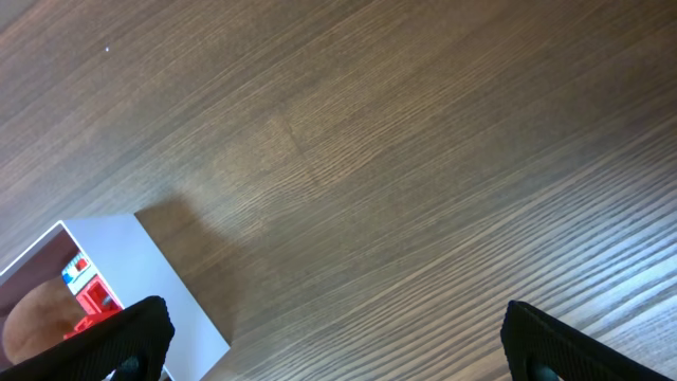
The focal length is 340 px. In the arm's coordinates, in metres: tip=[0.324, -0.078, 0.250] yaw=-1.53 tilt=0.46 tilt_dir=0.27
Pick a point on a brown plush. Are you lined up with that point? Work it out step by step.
Brown plush: pixel (46, 315)
Where the gripper would land: (365, 227)
Error right in the picture ~ -0.295 m
Error up in the picture ~ -0.082 m
Picture right, in the arm's axes = (cos(yaw), sin(yaw)) = (cos(-1.53), sin(-1.53)) = (0.041, -0.999)
Picture up, in the arm's axes = (-sin(yaw), cos(yaw)) = (0.999, 0.041)
Move = error right * picture right + error up * picture up = -0.295 * (0.041, -0.999) + (-0.082) * (0.999, 0.041) = (-0.094, 0.291) m
Goal = tip + move = (0.324, -0.078) + (-0.094, 0.291) = (0.230, 0.213) m
Length of the move = sqrt((-0.094)**2 + 0.291**2) = 0.306 m
Lined up (within 0.02 m)? 0.306 >= 0.02, so no
